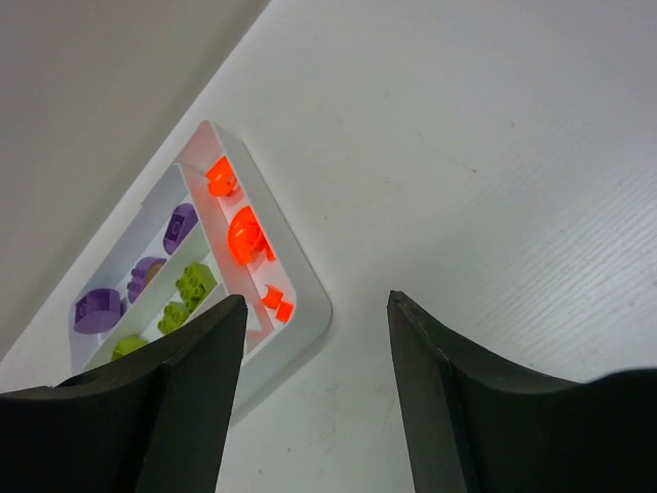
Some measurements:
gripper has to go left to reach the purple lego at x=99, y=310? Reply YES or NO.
YES
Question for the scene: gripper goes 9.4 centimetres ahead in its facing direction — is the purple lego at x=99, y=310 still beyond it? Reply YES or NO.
YES
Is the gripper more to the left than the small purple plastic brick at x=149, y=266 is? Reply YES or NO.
NO
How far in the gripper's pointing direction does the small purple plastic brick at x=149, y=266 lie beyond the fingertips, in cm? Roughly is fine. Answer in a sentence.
Along the gripper's pointing direction, the small purple plastic brick at x=149, y=266 lies ahead of the fingertips by 20 centimetres.
